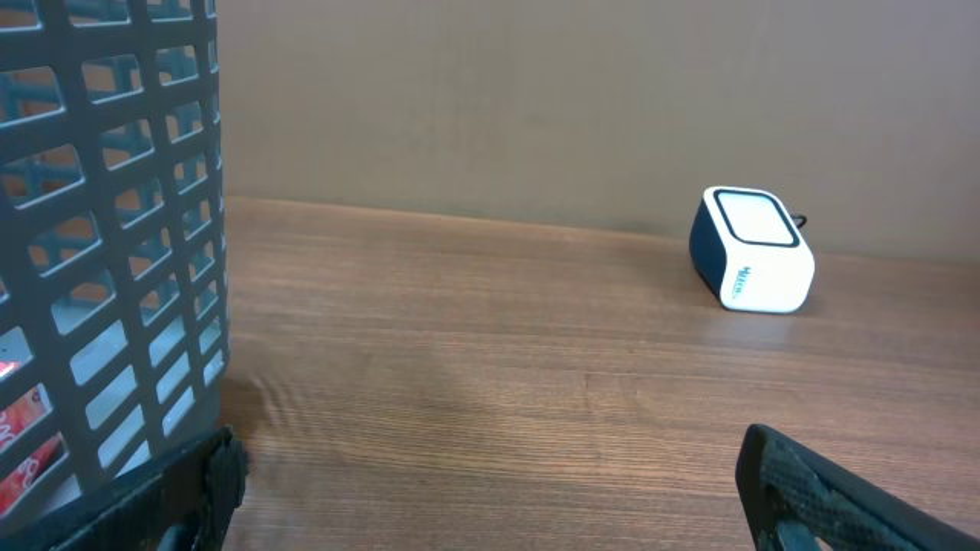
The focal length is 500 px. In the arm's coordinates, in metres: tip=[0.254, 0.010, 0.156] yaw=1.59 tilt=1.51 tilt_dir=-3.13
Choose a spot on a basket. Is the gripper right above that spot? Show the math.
Basket: at (114, 280)
Where the gripper would land: below the image
Offset right in the image ≈ -0.136 m
Offset up in the image ≈ 0.093 m
Image right, in the arm's axes = (cos(yaw), sin(yaw)) = (cos(1.59), sin(1.59)) = (-0.019, 1.000)
Image up, in the arm's axes = (-sin(yaw), cos(yaw)) = (-1.000, -0.019)
Move = offset right × image right + offset up × image up = -0.136 × (-0.019, 1.000) + 0.093 × (-1.000, -0.019) = (-0.090, -0.138) m
Target = tip + move = (0.254, 0.010) + (-0.090, -0.138) = (0.164, -0.128) m
Distance to move = √((-0.090)² + (-0.138)²) = 0.165 m
Lined up (within 0.02 m)? 0.165 ≥ 0.02, so no
